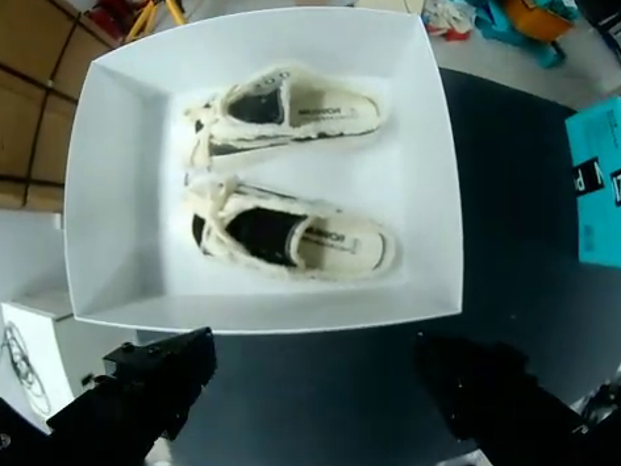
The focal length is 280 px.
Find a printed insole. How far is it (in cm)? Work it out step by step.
Position in the image: (345, 248)
Edge pixels: (337, 272), (346, 220)
Span in pixels = sqrt((346 - 337)^2 + (272 - 220)^2) = 53 px
Physical span ≈ 6.1 cm
Depth = focal length * physical span / span in pixels = 280 * 6.1 / 53 = 32.2 cm
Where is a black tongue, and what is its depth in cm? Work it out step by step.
Position in the image: (262, 229)
Edge pixels: (259, 258), (268, 209)
Span in pixels = sqrt((268 - 259)^2 + (258 - 209)^2) = 50 px
Physical span ≈ 5.1 cm
Depth = focal length * physical span / span in pixels = 280 * 5.1 / 50 = 28.6 cm
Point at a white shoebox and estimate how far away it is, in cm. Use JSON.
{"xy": [140, 274], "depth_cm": 32.0}
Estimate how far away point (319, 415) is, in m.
0.35
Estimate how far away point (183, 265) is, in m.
0.34
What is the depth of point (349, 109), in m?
0.31
